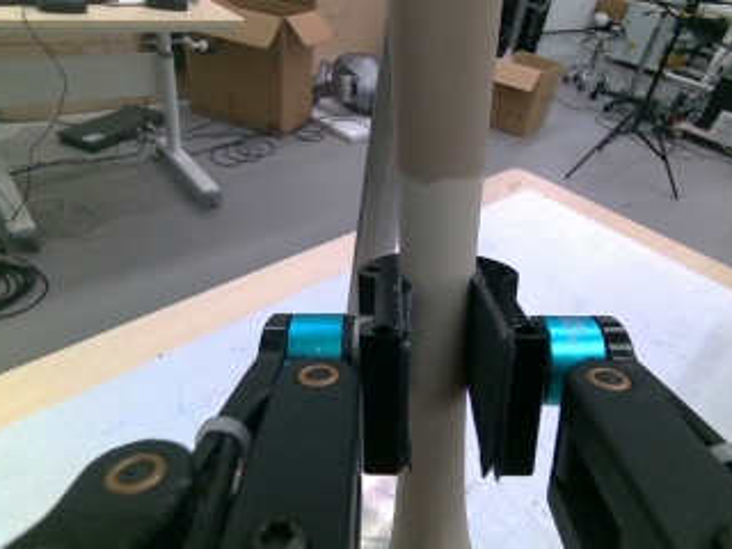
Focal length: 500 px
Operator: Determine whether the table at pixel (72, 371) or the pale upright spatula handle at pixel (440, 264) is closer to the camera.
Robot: the pale upright spatula handle
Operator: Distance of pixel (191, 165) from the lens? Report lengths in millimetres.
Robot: 1928 mm
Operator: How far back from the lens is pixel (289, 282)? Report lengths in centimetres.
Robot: 52.7 cm
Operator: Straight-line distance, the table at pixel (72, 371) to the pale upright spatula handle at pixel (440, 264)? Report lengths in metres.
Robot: 0.408 m
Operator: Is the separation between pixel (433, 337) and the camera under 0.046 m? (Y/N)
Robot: N
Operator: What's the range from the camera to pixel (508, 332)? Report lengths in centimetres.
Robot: 7.8 cm
